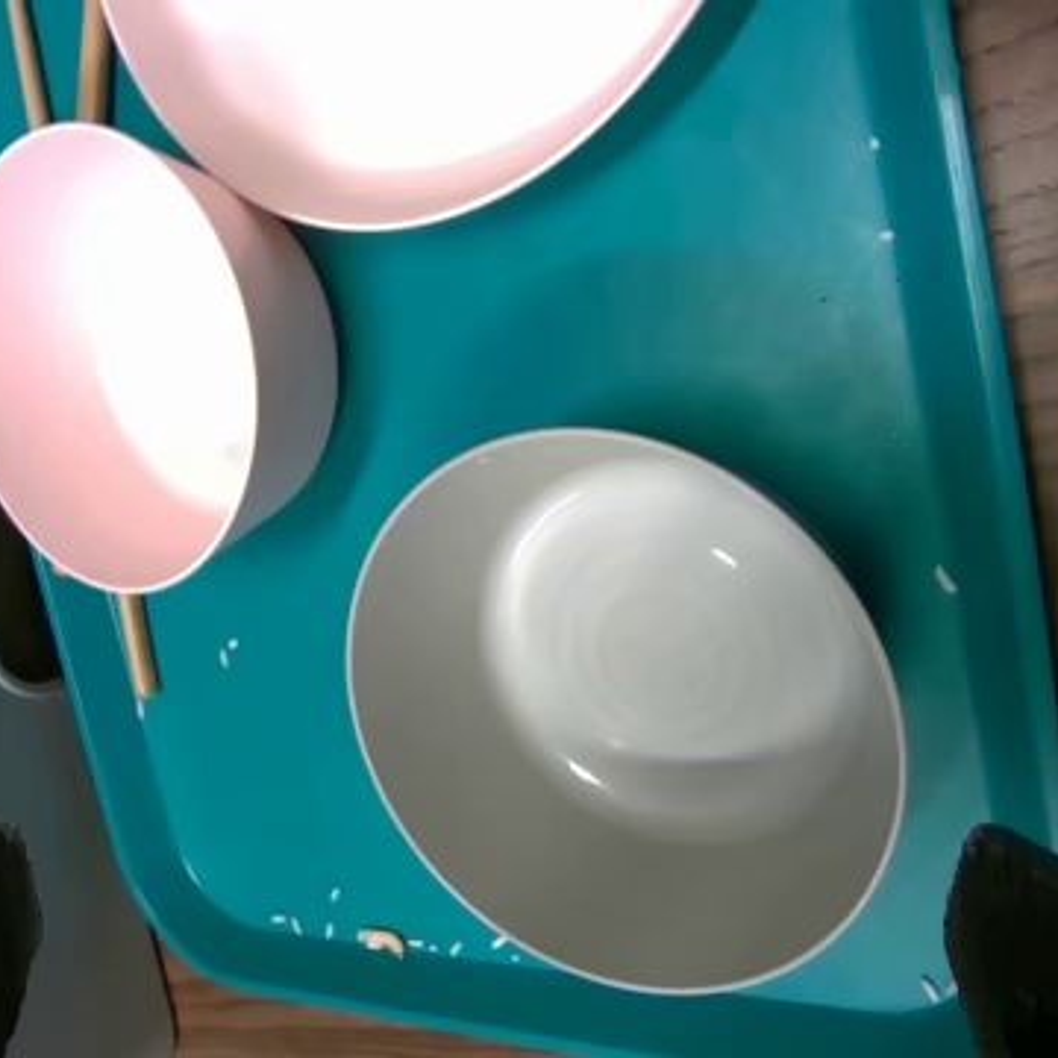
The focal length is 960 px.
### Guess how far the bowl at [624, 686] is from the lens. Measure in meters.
approximately 0.234 m

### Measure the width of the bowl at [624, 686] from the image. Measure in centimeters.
approximately 11.8 cm

